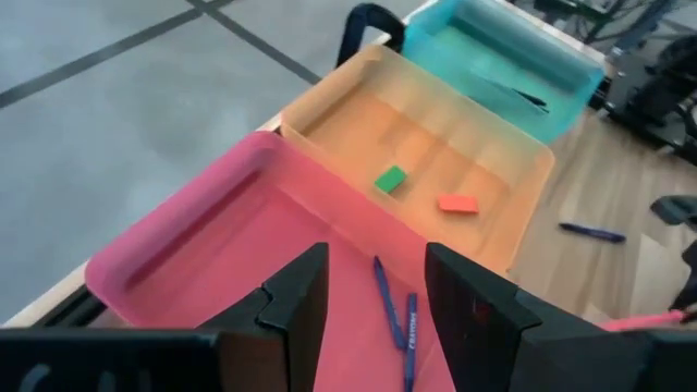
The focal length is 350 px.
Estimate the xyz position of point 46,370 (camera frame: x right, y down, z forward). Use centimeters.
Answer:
(-3.0, 1.7, 3.5)

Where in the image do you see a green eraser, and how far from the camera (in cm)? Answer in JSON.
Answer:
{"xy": [391, 180], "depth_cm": 39.5}

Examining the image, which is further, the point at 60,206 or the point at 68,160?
the point at 68,160

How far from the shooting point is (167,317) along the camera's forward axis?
28.7 centimetres

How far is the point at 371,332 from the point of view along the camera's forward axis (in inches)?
12.37

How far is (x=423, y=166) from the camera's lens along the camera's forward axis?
0.43 m

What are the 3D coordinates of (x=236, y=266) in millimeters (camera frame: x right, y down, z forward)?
(-104, 61, 320)

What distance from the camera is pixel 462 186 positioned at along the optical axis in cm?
42.2

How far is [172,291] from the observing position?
0.978 feet

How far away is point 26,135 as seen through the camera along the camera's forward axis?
4.256ft

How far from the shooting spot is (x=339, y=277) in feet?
1.10

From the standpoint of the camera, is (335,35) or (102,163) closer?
(102,163)

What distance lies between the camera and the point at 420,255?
313 millimetres

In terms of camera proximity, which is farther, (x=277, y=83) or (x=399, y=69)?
(x=277, y=83)

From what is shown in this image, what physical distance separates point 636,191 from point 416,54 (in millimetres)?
357

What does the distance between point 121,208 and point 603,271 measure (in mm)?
1368

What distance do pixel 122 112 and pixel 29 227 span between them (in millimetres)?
544

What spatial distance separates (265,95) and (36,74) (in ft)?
3.01
